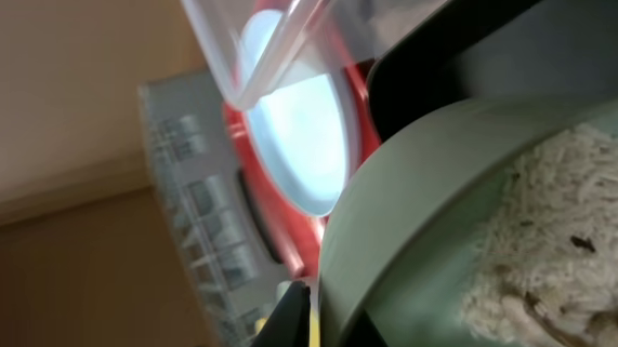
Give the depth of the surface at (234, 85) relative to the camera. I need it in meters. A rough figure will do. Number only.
0.17
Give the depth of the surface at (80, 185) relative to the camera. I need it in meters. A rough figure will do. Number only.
1.00
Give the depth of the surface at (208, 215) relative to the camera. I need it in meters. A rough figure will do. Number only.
0.48
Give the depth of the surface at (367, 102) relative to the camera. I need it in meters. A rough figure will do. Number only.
0.18
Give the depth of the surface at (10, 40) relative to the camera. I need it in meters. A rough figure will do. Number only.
0.48
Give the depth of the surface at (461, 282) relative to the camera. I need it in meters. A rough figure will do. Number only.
0.12
